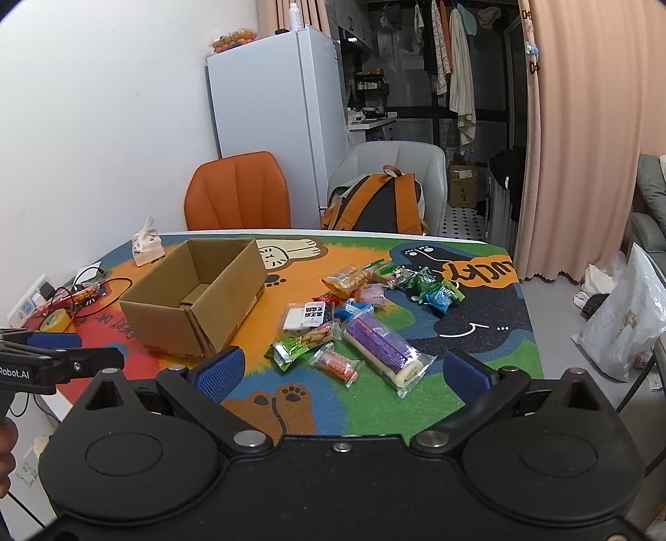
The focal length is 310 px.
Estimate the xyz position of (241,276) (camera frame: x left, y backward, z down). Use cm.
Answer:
(14.9, -44.7, 0.4)

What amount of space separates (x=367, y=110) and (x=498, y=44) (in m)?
1.633

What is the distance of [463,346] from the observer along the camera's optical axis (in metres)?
0.380

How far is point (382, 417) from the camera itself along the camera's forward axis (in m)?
0.303

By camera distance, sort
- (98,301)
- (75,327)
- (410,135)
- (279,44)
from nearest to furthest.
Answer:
1. (75,327)
2. (98,301)
3. (279,44)
4. (410,135)

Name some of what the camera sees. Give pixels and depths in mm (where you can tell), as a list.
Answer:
- green packet [290,349]: 374 mm
- long purple-wrapped roll [383,349]: 351 mm
- blue packet [354,310]: 431 mm
- backpack [383,203]: 959 mm
- power strip [28,301]
- orange biscuit packet [346,280]: 472 mm

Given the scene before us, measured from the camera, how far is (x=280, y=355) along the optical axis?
36.8cm

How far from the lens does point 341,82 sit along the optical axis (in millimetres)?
1483

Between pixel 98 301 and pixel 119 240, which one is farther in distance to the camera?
pixel 119 240

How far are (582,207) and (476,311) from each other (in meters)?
1.553

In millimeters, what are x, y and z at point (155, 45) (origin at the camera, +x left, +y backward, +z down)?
(765, -840, -943)

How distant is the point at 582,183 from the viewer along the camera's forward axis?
1281mm

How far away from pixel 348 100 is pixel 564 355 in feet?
9.603

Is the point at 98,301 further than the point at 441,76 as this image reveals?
No

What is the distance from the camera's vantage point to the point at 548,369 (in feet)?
3.653

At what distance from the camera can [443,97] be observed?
2.394m

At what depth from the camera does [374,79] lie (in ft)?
8.997

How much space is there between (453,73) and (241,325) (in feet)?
8.302
